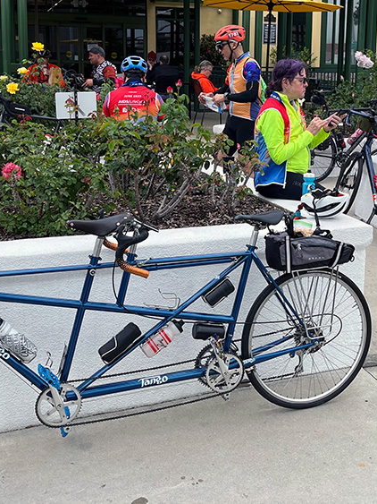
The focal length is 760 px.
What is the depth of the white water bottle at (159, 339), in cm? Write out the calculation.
Opposite edges: (144, 353), (182, 322)
Actual size ≈ 22.2 cm
Size in pixels = √((182 - 144)² + (353 - 322)²) = 49 px
Distance = focal length × actual size / size in pixels = 760 × 22.2 / 49 = 344.3 cm
